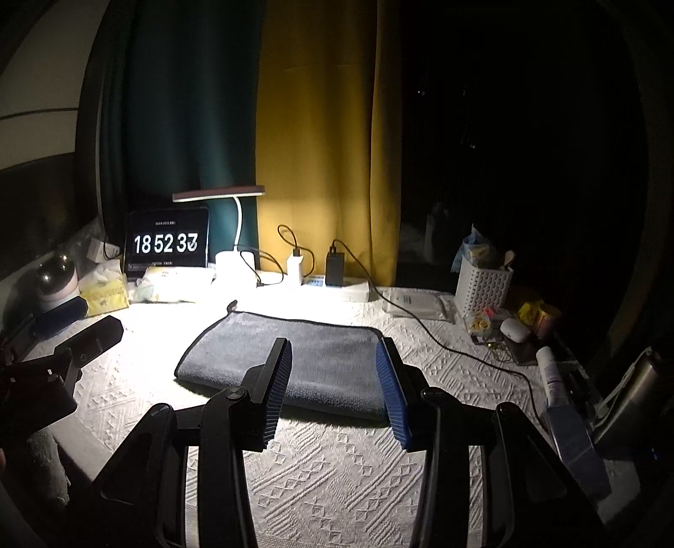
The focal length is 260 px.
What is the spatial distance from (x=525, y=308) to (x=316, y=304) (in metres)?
0.469

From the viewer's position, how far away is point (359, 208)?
53.2 cm

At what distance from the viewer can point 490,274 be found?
0.451 meters

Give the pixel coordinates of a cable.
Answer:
(452, 350)

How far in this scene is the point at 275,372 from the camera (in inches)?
3.57

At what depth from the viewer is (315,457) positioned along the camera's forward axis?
0.757 feet

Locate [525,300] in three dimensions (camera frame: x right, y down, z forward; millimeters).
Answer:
(471, 60, 509)

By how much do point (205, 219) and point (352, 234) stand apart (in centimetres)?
36.7

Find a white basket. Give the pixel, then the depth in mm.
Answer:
(482,287), 463 mm

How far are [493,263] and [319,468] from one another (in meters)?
0.485

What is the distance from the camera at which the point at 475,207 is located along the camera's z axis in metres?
0.519

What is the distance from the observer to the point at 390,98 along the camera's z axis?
0.397 meters

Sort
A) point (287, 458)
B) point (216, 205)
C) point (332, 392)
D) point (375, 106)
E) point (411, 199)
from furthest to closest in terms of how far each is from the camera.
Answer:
1. point (216, 205)
2. point (411, 199)
3. point (375, 106)
4. point (332, 392)
5. point (287, 458)

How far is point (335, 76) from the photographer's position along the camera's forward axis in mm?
396

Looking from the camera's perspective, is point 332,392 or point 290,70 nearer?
point 332,392

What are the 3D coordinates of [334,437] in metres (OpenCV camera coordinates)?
(0.000, 0.185, 0.256)

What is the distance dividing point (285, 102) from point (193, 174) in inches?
12.43

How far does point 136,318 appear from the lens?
408 millimetres

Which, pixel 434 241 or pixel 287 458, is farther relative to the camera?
pixel 434 241
